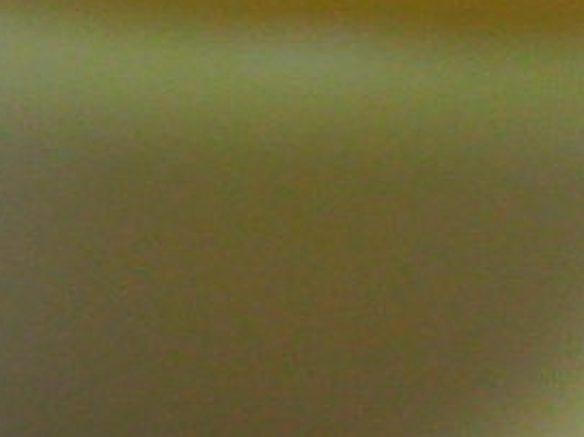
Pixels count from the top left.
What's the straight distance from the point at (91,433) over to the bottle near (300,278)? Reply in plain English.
Roughly 0.022 m.
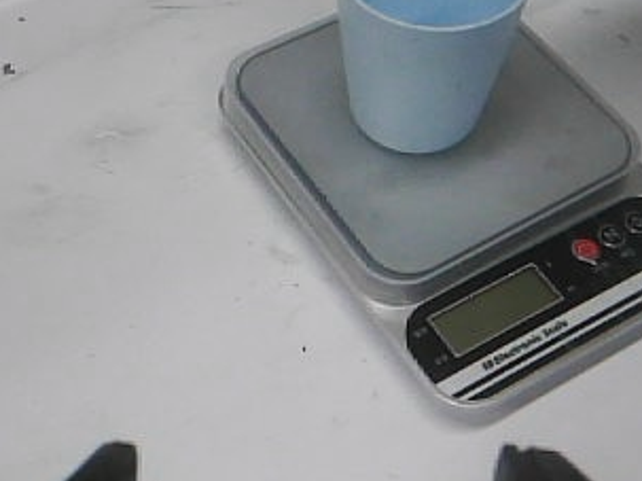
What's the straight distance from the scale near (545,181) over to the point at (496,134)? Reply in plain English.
Roughly 0.031 m.
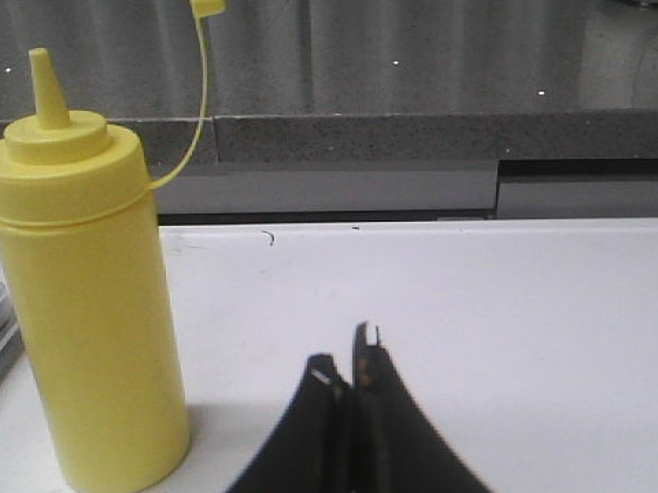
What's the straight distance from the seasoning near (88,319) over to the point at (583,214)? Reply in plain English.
Roughly 0.421 m.
